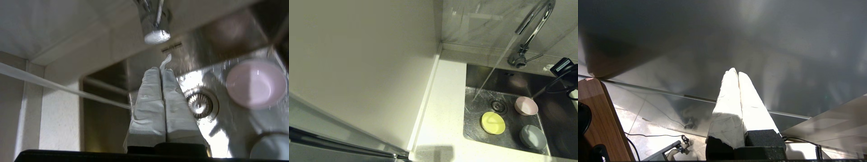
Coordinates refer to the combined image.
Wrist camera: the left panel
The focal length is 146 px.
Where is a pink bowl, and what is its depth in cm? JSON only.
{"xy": [256, 83], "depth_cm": 38.6}
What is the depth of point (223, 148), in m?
0.389
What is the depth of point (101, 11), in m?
0.340
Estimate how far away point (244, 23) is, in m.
0.305
